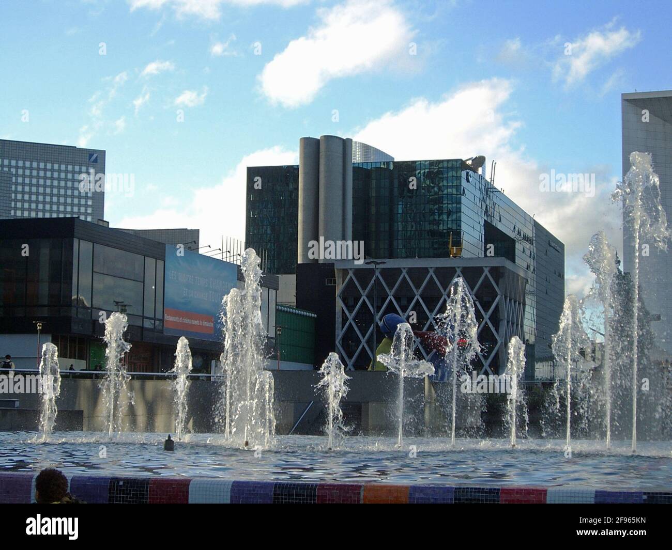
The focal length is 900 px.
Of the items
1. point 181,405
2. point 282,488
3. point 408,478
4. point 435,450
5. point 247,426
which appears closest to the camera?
point 282,488

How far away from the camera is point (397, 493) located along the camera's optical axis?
7.65 metres

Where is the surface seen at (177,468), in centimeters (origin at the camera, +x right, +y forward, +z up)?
(-239, 1349, -291)

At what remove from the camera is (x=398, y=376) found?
28547mm

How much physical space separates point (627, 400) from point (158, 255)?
27623mm

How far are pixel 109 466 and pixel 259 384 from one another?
11.2m

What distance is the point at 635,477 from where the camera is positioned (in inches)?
502

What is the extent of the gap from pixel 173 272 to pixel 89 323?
27.1 ft

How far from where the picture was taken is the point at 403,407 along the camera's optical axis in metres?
28.0

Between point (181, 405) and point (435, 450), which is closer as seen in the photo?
point (435, 450)

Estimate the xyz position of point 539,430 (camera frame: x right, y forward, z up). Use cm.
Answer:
(807, 3553, -619)

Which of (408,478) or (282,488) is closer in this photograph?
(282,488)

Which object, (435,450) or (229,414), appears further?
(229,414)

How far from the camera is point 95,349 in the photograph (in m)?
41.7

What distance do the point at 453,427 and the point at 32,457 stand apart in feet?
44.0

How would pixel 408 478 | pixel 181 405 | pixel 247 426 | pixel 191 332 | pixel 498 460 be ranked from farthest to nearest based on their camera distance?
pixel 191 332 → pixel 181 405 → pixel 247 426 → pixel 498 460 → pixel 408 478

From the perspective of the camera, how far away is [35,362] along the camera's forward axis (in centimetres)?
3838

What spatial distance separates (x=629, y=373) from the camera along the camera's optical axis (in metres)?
26.2

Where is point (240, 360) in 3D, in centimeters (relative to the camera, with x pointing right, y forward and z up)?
(-272, 2542, -242)

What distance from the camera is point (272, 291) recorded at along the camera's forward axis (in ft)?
204

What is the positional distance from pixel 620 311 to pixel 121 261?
85.9 ft

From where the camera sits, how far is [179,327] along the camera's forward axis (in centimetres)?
4791

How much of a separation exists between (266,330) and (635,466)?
1835 inches
